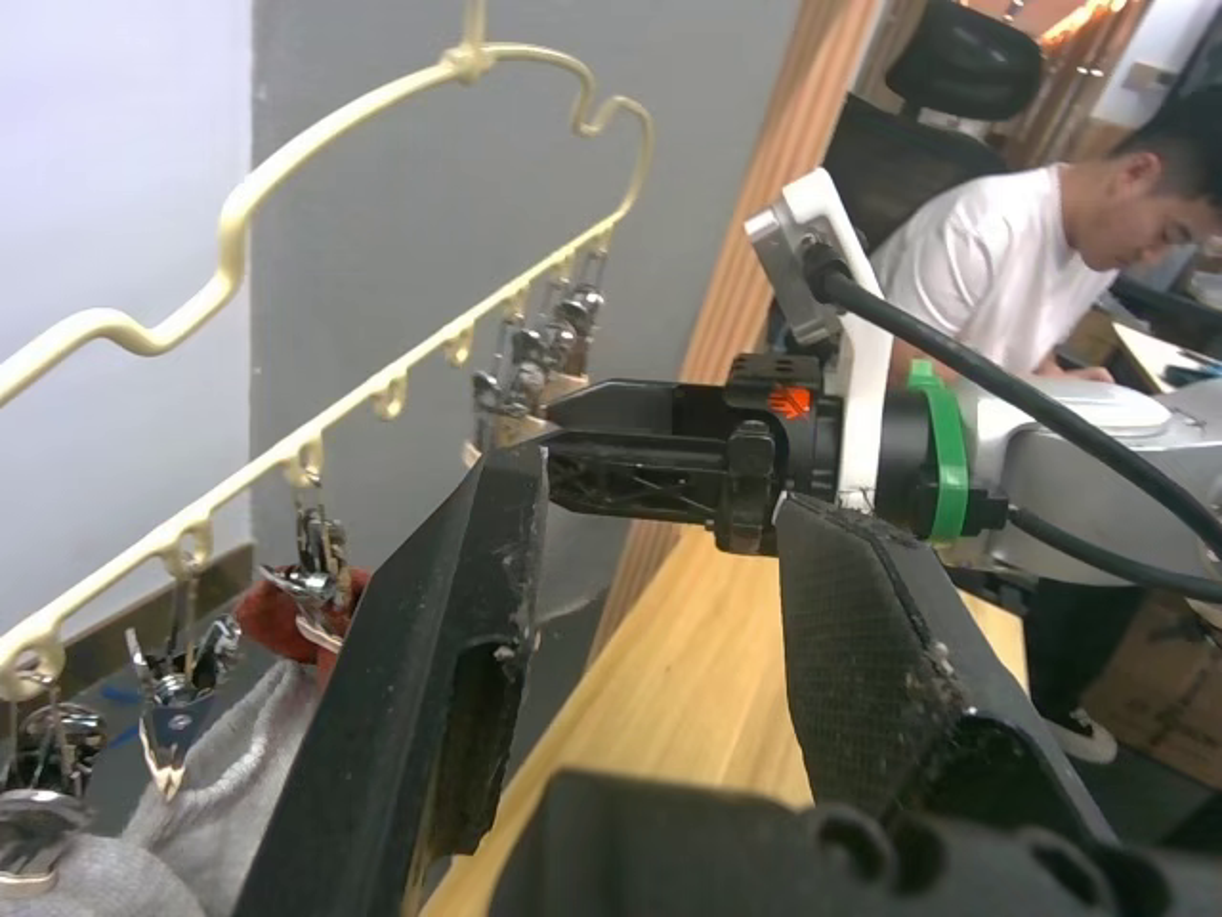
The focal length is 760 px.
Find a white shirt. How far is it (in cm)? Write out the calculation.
Location: (982, 262)
Opposite edges: (938, 197), (1071, 330)
Apparent size = √((1071 - 938)² + (330 - 197)²) = 188 px
Actual size ≈ 25.7 cm
Distance from the camera = focal length · actual size / apparent size = 760 · 25.7 / 188 = 103.9 cm
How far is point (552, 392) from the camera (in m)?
0.22
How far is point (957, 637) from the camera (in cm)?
6.5
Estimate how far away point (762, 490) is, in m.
0.20
